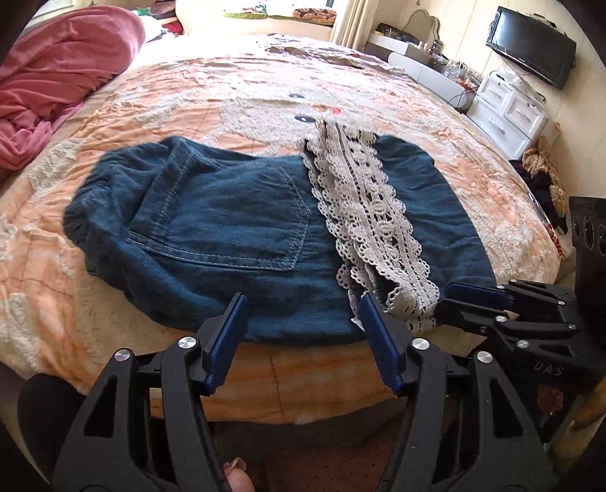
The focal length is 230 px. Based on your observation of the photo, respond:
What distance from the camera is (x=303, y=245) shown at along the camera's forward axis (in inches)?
6.09

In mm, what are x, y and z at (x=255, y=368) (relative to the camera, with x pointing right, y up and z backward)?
(-28, -75, -123)

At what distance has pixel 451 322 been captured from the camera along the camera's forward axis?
129 millimetres

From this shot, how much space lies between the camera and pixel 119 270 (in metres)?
0.092

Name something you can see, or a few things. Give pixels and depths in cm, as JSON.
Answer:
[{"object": "stitched back pocket", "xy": [235, 223], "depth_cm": 14.2}, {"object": "bed", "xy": [114, 314], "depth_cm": 10.9}]

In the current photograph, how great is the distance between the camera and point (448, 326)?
16.1cm

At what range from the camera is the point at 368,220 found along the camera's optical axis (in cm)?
16.0

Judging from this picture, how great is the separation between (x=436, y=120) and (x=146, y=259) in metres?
0.627

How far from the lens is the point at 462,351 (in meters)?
0.167

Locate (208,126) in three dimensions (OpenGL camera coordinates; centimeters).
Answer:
(-12.4, 15.2, -26.3)

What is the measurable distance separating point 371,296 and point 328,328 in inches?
1.37

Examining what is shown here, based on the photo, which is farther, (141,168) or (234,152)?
(234,152)

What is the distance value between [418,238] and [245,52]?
2.884ft

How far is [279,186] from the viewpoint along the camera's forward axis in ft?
0.570

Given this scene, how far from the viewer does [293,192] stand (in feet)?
0.584

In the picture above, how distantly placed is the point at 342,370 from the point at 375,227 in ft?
0.330

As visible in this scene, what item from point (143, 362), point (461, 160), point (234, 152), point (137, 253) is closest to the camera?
point (143, 362)

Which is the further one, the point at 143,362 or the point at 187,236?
the point at 187,236
